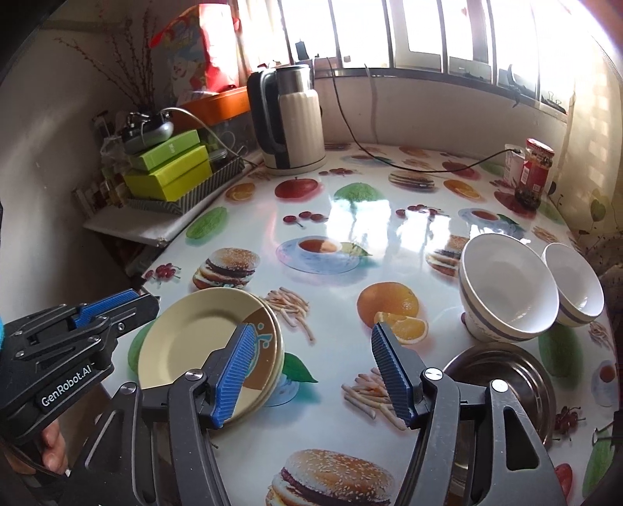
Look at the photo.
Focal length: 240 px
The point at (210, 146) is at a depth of 56 centimeters.
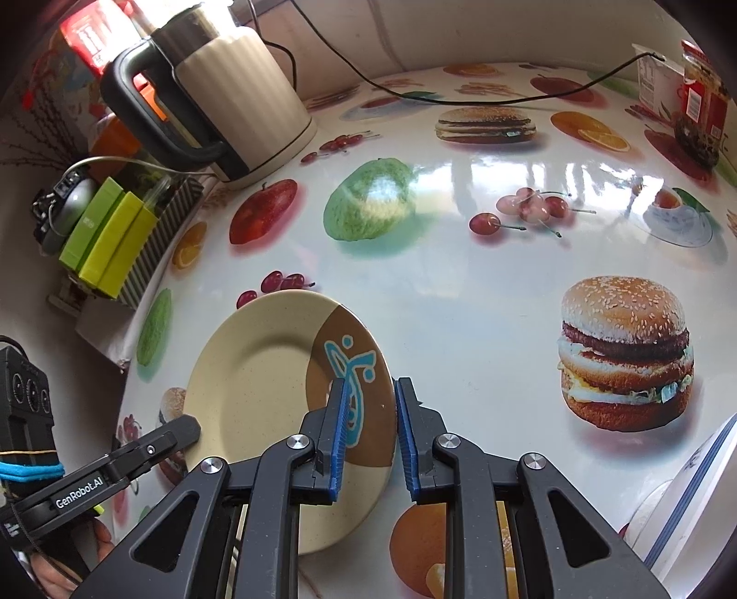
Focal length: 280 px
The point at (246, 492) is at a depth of 6 centimeters.
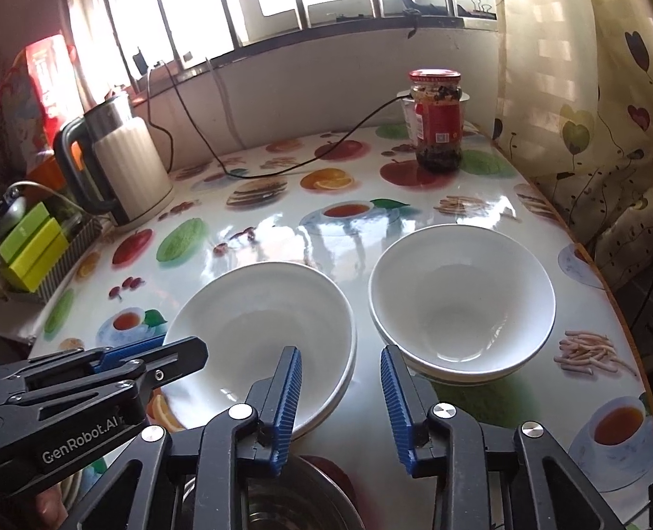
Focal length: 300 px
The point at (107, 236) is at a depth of 47 centimeters.
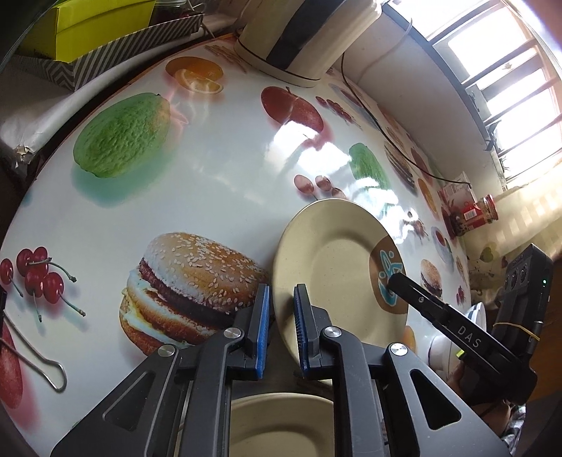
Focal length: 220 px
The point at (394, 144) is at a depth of 35 centimeters.
